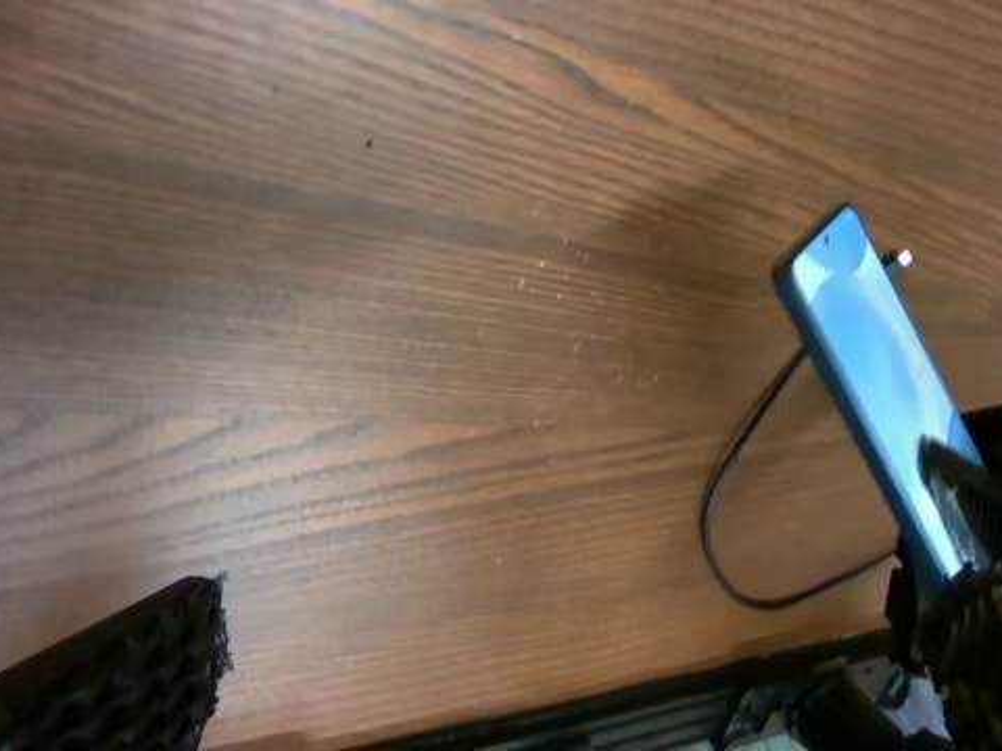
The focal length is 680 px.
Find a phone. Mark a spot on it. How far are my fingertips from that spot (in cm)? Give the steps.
Where the fingertips would meet: pixel (552, 617), depth ≈ 9.5 cm
Phone: pixel (833, 282), depth ≈ 23.8 cm
Forward = object depth - fingertip depth = 23.8 - 9.5 = 14.3 cm
Right of the fingertips ≈ 9.8 cm
Down from the fingertips ≈ -6.7 cm
Straight-line distance = √(forward² + right² + down²) = √(14.3² + 9.8² + (-6.7)²) = 18.6 cm
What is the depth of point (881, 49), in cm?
32.0
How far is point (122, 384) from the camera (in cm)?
23.5
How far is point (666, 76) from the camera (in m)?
0.276
